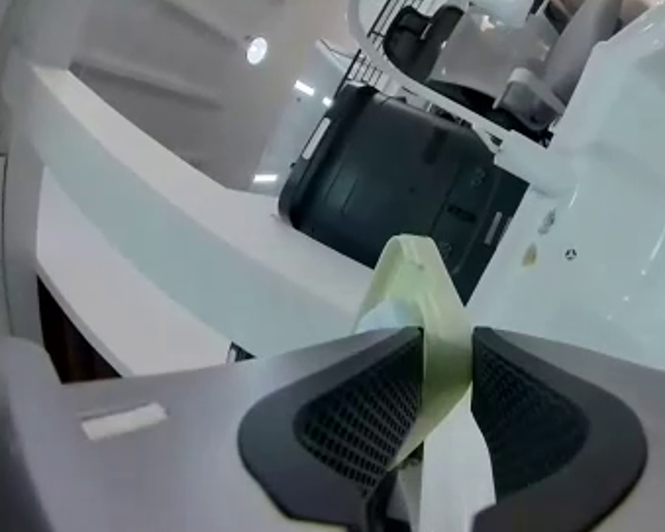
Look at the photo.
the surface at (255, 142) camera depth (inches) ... 235.0
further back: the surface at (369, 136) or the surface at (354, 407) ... surface at (369, 136)
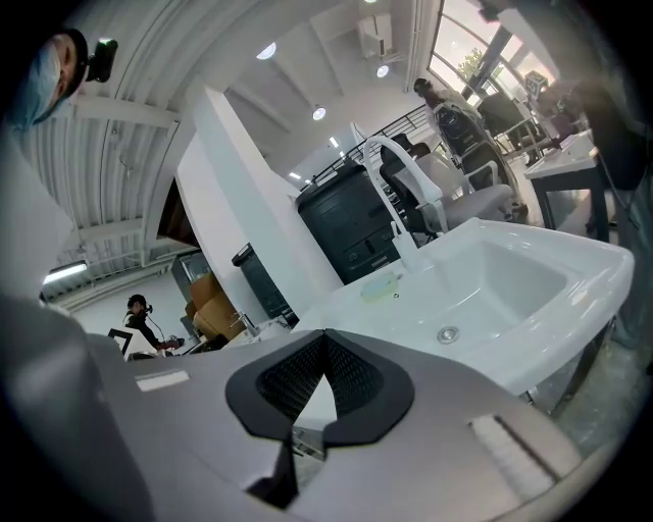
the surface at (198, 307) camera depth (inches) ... 44.1
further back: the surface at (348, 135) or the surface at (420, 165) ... surface at (348, 135)
